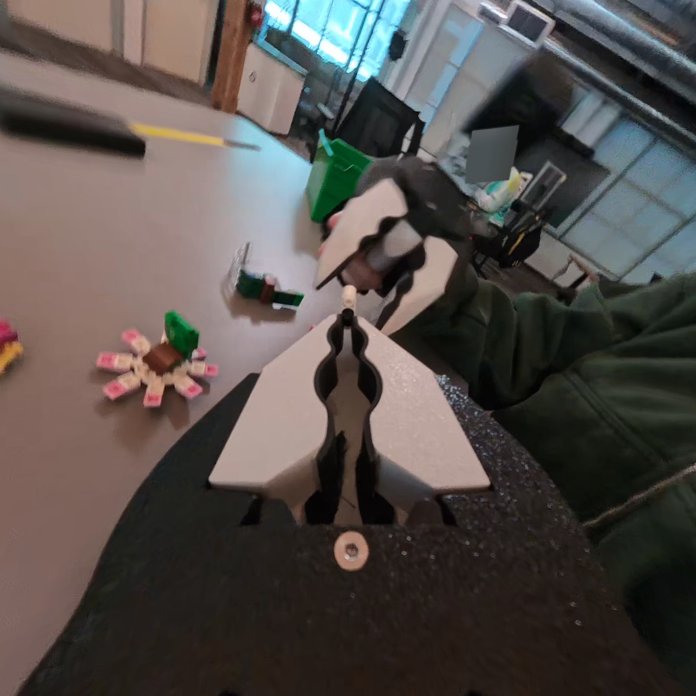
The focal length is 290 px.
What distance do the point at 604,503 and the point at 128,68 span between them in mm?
4809

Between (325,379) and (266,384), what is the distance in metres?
0.020

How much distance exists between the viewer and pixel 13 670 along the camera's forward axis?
0.095 m

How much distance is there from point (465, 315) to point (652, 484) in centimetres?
20.4

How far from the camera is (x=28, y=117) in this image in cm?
28.3

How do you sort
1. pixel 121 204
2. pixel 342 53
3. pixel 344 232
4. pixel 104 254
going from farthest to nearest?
pixel 342 53 → pixel 121 204 → pixel 104 254 → pixel 344 232

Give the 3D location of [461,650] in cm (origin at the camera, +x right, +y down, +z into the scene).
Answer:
(1.5, 4.1, 4.0)

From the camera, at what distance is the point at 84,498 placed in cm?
13.2

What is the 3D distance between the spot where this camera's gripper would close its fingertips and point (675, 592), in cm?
24.3

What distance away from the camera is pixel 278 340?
10.31 inches

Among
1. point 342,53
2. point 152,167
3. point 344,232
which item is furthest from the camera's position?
point 342,53

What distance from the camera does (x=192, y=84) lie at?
3861 millimetres

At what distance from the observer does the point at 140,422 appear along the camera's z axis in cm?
16.3

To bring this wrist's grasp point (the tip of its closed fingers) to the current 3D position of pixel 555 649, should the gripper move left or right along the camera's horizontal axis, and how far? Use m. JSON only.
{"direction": "right", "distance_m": 0.028}

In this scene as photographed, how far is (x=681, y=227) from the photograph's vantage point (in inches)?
187.47

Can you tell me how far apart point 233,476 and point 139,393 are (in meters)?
0.147

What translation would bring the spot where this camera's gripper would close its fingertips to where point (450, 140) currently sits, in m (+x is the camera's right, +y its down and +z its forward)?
(0.074, -0.134, 0.058)

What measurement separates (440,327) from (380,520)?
0.232 m

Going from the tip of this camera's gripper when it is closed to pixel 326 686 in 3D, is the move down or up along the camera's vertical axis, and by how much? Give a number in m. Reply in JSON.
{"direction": "down", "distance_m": 0.058}

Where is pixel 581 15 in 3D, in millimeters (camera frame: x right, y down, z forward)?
(2815, -4003, 3519)

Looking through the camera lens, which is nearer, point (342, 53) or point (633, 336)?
point (633, 336)

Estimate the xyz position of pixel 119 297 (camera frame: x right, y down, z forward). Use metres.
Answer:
(-0.168, -0.037, 0.214)

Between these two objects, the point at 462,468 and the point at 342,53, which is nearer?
the point at 462,468

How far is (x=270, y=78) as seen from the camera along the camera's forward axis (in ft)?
11.833

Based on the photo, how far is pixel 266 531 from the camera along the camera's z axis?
0.052 metres

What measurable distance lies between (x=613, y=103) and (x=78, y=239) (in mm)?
7176

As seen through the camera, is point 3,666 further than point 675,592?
No
